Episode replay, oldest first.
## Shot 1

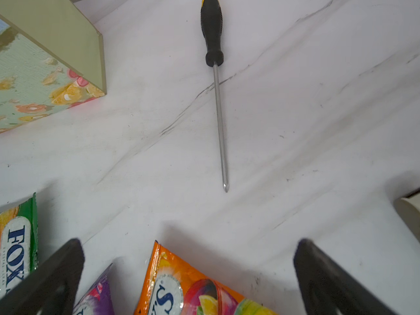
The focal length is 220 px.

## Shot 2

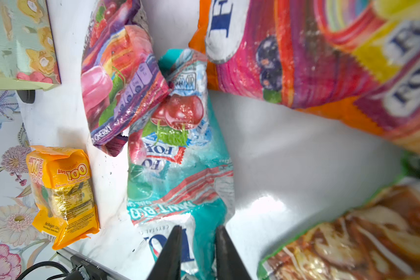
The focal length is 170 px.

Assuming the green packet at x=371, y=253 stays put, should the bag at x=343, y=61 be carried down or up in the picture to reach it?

down

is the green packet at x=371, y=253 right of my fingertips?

yes

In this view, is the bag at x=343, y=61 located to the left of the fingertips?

no

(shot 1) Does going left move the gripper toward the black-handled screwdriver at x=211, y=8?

no

